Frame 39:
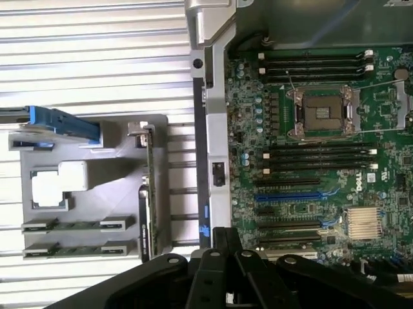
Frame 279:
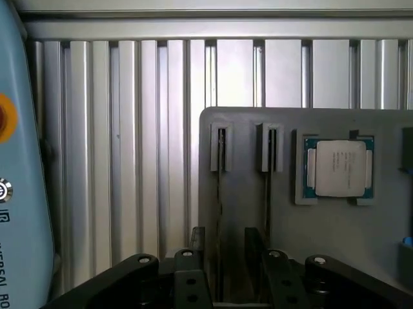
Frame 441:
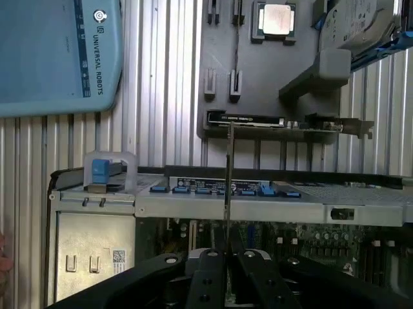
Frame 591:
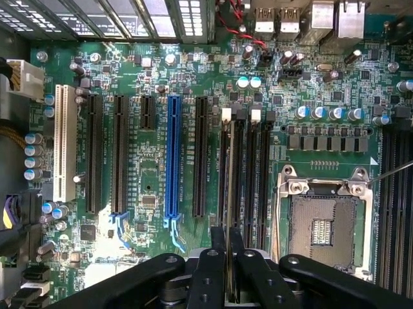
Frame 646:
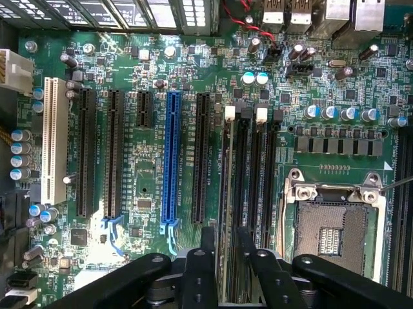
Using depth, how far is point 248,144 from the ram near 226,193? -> about 39 mm
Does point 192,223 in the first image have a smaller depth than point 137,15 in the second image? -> no
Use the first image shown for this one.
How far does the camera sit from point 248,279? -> about 87 mm
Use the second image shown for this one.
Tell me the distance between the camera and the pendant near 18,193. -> about 172 mm
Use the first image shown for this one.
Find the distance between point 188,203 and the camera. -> about 381 mm
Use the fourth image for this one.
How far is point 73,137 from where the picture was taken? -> about 193 mm
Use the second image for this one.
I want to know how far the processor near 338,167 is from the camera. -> about 188 mm
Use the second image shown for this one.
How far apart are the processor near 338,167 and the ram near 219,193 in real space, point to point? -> about 91 mm
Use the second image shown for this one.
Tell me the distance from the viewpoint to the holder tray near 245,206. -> about 202 mm
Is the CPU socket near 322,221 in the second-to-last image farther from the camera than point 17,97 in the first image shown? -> no
